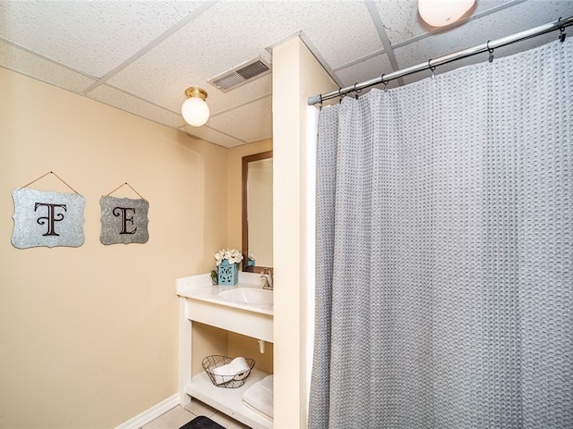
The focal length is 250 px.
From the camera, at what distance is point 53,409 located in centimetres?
136

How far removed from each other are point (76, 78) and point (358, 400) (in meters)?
2.14

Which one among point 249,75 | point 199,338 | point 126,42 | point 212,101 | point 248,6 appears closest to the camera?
point 248,6

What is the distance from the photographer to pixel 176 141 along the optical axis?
81.5 inches

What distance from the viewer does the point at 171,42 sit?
1.12m

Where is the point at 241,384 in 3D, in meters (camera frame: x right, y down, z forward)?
(-0.36, 1.33, 1.93)

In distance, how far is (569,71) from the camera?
75cm

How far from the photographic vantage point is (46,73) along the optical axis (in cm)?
131

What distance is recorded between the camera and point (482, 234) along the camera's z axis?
84 cm

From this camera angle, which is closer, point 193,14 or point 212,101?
point 193,14

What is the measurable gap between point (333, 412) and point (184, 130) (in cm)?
218

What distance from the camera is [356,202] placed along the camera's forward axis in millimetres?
1084

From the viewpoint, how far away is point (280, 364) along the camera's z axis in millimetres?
1115

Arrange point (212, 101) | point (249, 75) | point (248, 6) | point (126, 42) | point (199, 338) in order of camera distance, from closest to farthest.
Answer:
point (248, 6), point (126, 42), point (249, 75), point (212, 101), point (199, 338)

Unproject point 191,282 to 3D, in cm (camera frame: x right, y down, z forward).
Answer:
(-82, 58, 210)

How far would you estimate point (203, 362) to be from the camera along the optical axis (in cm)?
214

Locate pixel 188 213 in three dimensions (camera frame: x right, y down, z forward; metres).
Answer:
(-0.86, -0.01, 2.15)

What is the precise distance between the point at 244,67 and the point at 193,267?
1.64 meters

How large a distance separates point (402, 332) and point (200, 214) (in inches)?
72.7

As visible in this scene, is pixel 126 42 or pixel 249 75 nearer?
pixel 126 42

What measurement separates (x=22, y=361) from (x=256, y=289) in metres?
1.40

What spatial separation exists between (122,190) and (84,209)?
0.26 metres
